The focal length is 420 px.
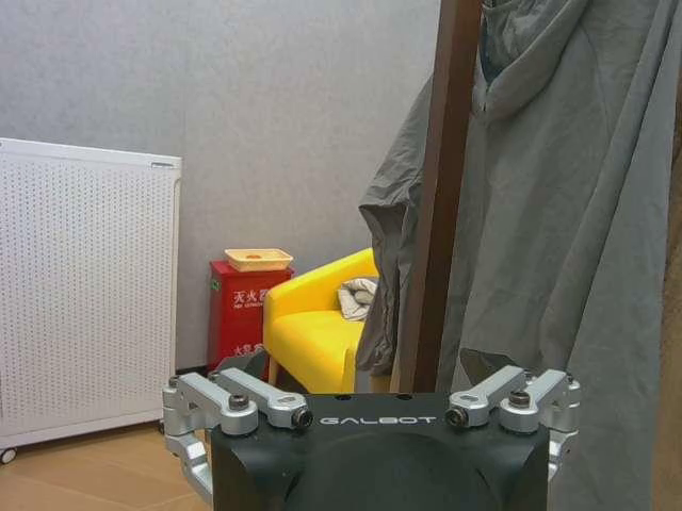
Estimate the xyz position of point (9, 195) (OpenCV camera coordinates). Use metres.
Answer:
(-1.024, -0.204, 1.275)

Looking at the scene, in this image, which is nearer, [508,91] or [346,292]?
[508,91]

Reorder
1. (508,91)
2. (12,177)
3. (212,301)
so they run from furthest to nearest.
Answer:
(212,301) > (12,177) > (508,91)

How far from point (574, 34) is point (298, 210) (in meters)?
1.88

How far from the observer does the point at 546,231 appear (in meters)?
0.38

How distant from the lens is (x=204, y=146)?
1.88 metres

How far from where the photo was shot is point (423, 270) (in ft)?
1.64

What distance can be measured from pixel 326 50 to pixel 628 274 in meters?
2.07

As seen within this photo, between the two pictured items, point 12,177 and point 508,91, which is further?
point 12,177

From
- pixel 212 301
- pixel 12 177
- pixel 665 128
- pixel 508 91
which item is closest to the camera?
pixel 665 128

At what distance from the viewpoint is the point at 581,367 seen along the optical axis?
0.33 m

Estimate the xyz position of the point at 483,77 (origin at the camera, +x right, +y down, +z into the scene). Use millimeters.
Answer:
(164, -217, 491)

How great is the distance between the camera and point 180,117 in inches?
70.84

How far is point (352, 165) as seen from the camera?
7.511ft

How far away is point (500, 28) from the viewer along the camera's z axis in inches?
18.03

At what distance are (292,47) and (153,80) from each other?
65.6cm

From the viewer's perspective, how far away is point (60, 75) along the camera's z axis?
1554mm

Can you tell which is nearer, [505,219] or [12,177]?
[505,219]

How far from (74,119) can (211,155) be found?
1.758ft

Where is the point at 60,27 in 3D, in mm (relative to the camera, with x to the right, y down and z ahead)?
(-1036, -860, 1523)

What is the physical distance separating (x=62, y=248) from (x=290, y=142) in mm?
1110

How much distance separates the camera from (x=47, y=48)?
4.986 feet

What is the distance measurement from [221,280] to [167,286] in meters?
0.32
